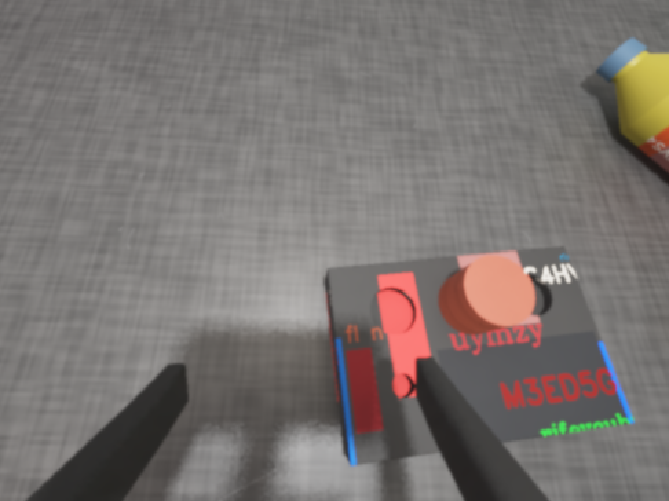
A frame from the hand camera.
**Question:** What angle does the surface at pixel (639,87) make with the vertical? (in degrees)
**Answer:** 13

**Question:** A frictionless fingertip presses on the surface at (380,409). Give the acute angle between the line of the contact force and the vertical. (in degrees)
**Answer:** 0

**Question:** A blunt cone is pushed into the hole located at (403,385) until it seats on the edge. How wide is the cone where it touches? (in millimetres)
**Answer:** 11

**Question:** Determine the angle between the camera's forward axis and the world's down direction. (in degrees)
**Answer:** 20

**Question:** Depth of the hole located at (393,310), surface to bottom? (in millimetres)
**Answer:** 8

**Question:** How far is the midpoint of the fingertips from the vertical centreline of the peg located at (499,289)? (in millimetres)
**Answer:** 97

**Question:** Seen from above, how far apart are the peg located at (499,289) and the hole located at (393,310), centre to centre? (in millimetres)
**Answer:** 42

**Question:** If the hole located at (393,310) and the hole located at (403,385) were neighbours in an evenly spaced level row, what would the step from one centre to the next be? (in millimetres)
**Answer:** 37

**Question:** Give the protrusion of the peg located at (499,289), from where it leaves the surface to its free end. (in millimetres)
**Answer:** 34

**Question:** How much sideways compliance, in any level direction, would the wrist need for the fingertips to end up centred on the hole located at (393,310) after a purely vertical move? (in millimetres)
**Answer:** 59

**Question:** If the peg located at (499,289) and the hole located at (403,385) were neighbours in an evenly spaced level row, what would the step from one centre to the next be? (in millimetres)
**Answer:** 56

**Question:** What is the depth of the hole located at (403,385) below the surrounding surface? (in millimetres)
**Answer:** 10

